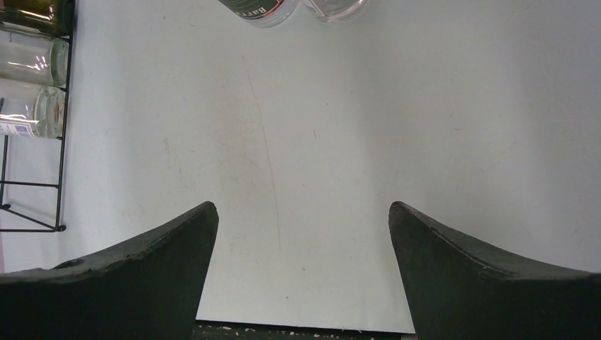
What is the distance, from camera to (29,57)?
0.493 metres

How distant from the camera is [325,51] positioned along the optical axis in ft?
1.180

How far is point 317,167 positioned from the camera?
365 mm

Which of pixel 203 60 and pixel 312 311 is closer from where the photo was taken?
pixel 312 311

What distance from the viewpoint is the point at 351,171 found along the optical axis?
34.9cm

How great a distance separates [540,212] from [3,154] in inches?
36.33

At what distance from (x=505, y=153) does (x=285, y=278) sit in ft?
0.922

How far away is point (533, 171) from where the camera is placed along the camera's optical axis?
0.922 feet

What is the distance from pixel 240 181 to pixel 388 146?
0.196 metres

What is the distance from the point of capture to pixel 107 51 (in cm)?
51.0

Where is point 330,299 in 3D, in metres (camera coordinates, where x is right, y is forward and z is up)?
(0.032, 0.360, -0.153)

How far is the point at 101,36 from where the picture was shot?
51.5cm

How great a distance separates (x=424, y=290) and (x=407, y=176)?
0.769 feet

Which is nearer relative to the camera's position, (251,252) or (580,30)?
(580,30)

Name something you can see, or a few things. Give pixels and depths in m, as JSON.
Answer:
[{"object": "table", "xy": [319, 106], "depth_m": 0.363}]

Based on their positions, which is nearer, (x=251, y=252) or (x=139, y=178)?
(x=251, y=252)

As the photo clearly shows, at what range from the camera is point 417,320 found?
4.49 inches

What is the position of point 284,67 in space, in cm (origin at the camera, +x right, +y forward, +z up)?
(-2.3, 38.1, 12.8)
